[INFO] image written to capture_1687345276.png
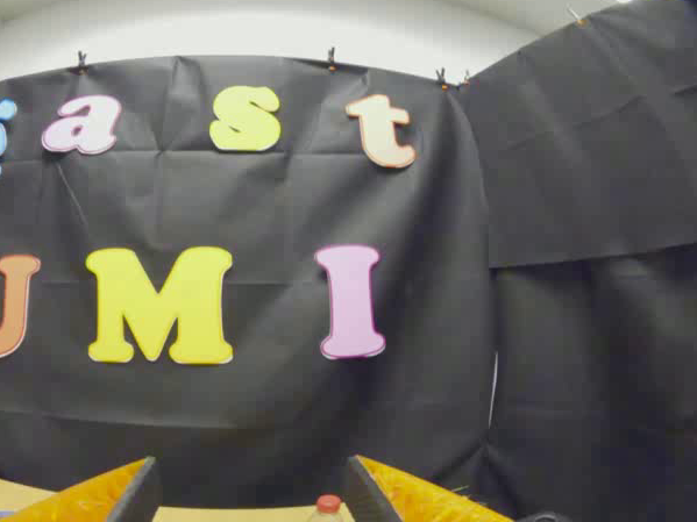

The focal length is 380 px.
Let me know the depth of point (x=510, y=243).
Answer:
94.1 cm, roughly.
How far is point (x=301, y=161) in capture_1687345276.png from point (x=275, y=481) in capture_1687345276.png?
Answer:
Looks like 89.8 cm.
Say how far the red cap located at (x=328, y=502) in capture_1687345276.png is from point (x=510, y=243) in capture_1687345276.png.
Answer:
Somewhere around 82.6 cm.
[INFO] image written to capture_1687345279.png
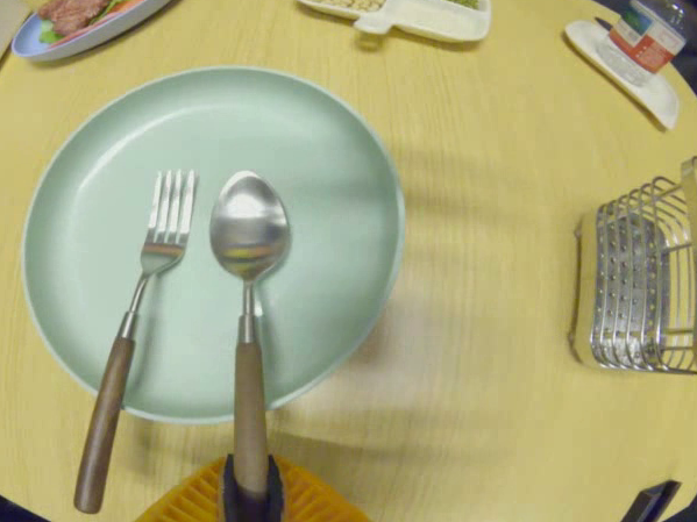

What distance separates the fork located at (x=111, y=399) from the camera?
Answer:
Its depth is about 12.5 cm.
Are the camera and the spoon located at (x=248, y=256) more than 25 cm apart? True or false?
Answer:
False
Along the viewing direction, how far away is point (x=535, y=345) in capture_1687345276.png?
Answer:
Close to 83.1 cm.
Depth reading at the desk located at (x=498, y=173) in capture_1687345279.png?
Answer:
Looks like 21.0 cm.
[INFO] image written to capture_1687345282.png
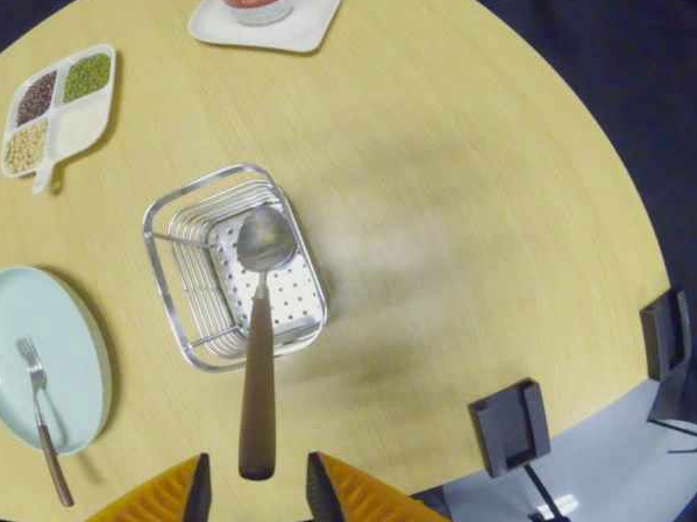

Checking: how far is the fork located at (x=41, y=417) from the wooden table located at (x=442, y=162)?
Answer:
Approximately 45.1 cm.
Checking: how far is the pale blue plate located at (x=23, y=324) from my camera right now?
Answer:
The depth is 25.9 cm.
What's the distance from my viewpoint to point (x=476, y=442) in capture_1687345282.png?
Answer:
I'd estimate 25.7 cm.
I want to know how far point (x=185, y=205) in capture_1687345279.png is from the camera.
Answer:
The depth is 18.4 cm.
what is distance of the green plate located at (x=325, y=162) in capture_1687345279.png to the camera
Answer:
Estimated at 19.2 cm.
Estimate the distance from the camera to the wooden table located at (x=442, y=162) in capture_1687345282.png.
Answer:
The wooden table located at (x=442, y=162) in capture_1687345282.png sits about 28.0 cm away.
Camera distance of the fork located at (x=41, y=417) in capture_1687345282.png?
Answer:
Maybe 23.8 cm.
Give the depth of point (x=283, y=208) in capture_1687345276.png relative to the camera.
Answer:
Around 86.5 cm.
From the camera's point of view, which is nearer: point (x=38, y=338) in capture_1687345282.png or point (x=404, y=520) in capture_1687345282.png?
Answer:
Point (x=404, y=520) in capture_1687345282.png sits closer.
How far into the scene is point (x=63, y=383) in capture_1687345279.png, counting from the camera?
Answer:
I'd say 15.6 cm.
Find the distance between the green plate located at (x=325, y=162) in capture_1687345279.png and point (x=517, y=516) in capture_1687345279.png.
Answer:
Estimated: 26.1 cm.
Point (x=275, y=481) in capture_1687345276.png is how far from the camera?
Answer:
It's roughly 71.5 cm from the lens.
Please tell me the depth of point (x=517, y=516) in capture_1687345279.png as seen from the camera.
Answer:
Maybe 15.4 cm.
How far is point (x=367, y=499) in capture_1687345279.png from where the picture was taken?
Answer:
The depth is 15.5 cm.
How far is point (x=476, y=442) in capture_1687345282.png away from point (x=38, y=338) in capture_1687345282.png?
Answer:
I get 41.1 cm.
